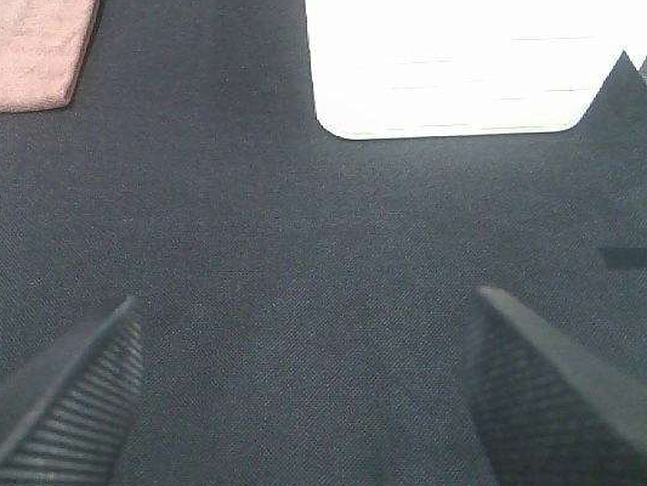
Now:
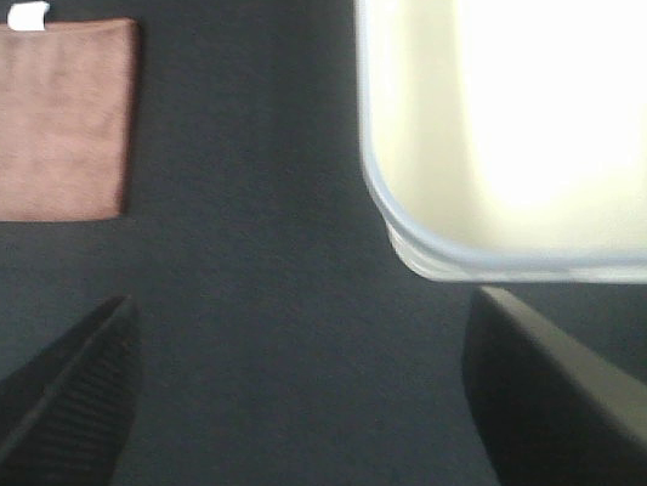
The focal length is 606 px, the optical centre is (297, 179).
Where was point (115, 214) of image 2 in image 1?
[62, 102]
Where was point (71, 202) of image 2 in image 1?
[20, 95]
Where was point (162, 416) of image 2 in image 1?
[88, 253]
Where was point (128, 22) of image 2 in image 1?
out of view
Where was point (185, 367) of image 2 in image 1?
[116, 214]
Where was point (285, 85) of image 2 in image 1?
[223, 29]
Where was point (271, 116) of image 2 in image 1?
[210, 47]
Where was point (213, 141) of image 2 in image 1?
[158, 61]
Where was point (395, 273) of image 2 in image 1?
[317, 143]
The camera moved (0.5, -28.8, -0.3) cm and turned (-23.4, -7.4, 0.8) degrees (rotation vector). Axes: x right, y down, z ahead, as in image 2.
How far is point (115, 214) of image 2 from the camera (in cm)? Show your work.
Match in image 1: (62, 102)
Lens distortion: small
Without the rotation = (62, 102) rotated by (23.4, 7.4, -0.8) degrees = (119, -167)
Disparity in y = -167 − 214 = -381 px
Pixels from centre = -167 − 179 = -346 px
Depth = (focal length × move down − pixels from centre × move ahead) / disparity = (606 × (-28.8) − (-346) × (-0.3)) / (-381) = (-17452.8 − 103.8) / (-381) = -17556.6 / (-381) = 46.1 cm
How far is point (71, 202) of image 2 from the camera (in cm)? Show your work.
Match in image 1: (20, 95)
Lens distortion: small
Without the rotation = (20, 95) rotated by (23.4, 7.4, -0.8) degrees = (74, -172)
Disparity in y = -172 − 202 = -374 px
Pixels from centre = -172 − 179 = -351 px
Depth = (focal length × move down − pixels from centre × move ahead) / disparity = (606 × (-28.8) − (-351) × (-0.3)) / (-374) = (-17452.8 − 105.3) / (-374) = -17558.1 / (-374) = 46.9 cm
